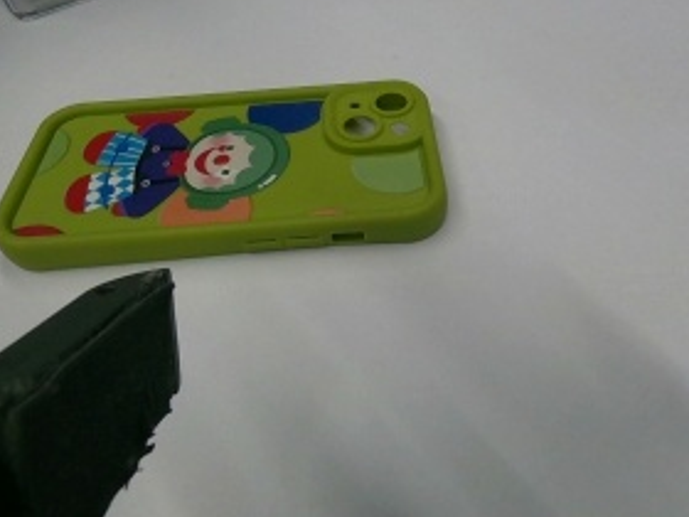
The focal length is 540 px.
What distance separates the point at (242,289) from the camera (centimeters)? Its depth is about 17.6 centimeters.
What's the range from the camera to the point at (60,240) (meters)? 0.180 meters from the camera.
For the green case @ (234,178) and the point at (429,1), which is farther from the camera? The point at (429,1) sits farther back.
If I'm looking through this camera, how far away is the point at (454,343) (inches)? 6.2 inches from the camera.
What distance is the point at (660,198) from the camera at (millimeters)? I'd say 182 millimeters.
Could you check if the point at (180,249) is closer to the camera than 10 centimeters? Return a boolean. false
